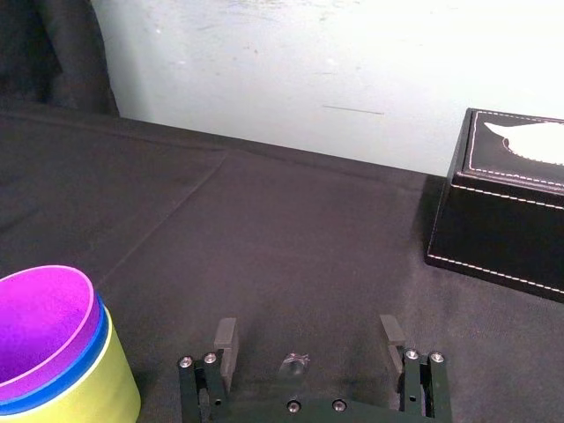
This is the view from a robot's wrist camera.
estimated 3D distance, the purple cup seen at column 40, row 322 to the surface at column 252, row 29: 64.9 cm
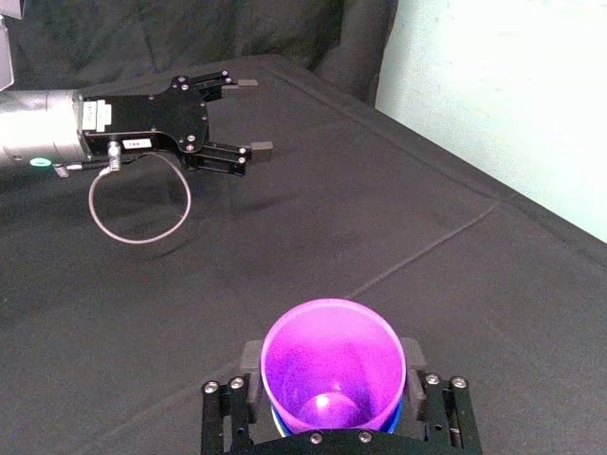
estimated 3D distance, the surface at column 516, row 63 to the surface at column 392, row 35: 31.1 cm
